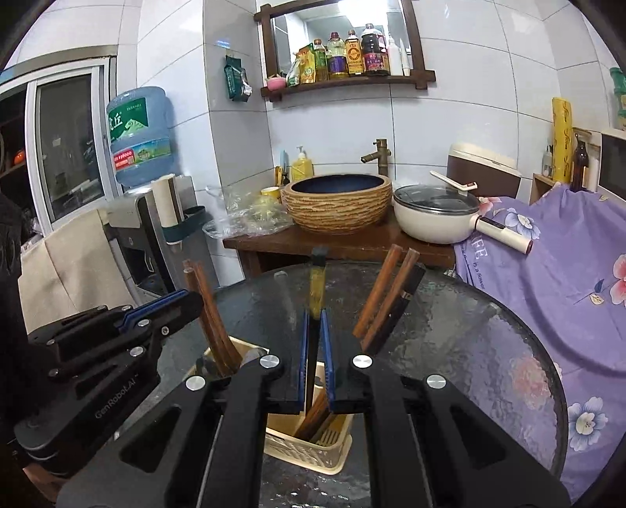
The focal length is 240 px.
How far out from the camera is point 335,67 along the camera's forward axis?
763 mm

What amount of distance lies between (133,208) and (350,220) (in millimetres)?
738

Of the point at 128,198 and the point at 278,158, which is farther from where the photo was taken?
the point at 278,158

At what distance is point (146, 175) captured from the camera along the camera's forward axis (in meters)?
0.72

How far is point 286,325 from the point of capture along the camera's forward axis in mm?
450

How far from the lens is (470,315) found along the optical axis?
15.41 inches

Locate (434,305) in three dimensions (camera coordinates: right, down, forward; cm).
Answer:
(24.8, 10.9, 44.0)

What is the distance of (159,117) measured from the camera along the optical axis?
2.218 ft

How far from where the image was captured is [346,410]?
66mm

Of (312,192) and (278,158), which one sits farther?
(278,158)

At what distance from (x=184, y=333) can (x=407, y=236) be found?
0.68 m

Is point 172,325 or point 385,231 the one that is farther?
point 385,231

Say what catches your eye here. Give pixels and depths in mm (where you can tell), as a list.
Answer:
- basket [305, 449]: 133 mm
- round dark glass table [450, 332]
- gold band [318, 281]

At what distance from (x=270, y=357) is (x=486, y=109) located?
3.811ft

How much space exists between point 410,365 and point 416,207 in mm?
436

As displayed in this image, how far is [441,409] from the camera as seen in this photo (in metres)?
0.05

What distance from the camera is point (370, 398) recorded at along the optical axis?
0.205 ft

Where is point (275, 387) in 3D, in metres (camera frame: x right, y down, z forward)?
(-0.012, 0.044, 0.070)
